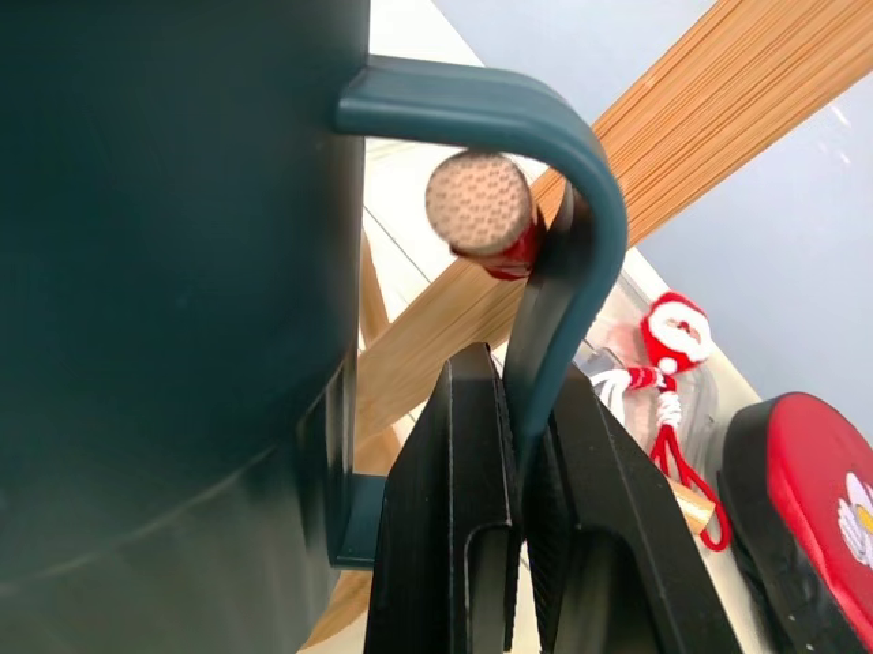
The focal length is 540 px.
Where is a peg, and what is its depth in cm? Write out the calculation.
Location: (479, 205)
Edges: (462, 256), (515, 164)
Span in pixels = √((515 - 462)² + (256 - 164)²) = 106 px
True span ≈ 1.2 cm
Depth = focal length · true span / span in pixels = 540 · 1.2 / 106 = 6.1 cm
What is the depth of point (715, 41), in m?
0.090
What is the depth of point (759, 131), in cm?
9.3
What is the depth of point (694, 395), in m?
0.403
